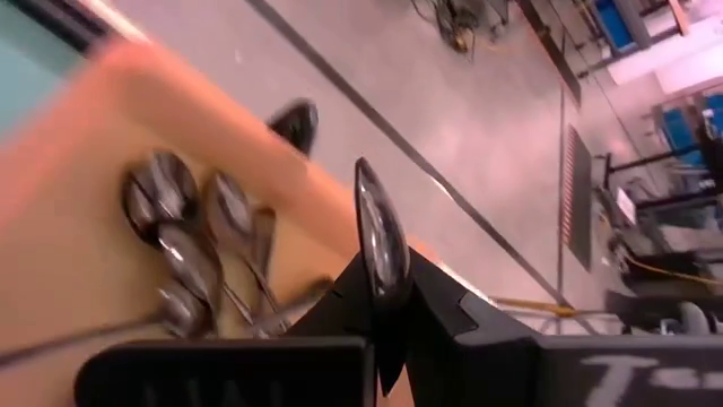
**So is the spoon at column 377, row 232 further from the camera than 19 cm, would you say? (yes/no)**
no

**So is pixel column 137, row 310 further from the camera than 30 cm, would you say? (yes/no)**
no

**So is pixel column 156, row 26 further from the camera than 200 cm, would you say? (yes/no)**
no

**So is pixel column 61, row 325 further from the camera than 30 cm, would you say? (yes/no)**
no

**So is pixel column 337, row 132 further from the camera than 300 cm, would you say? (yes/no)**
no

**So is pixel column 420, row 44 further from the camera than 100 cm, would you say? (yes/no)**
yes

